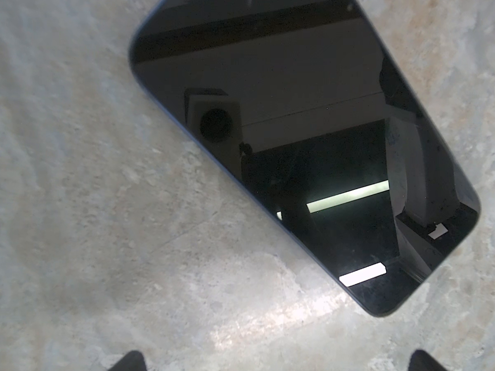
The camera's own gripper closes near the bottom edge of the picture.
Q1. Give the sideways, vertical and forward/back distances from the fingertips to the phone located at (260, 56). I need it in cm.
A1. 0.4 cm to the left / 8.8 cm up / 4.2 cm forward

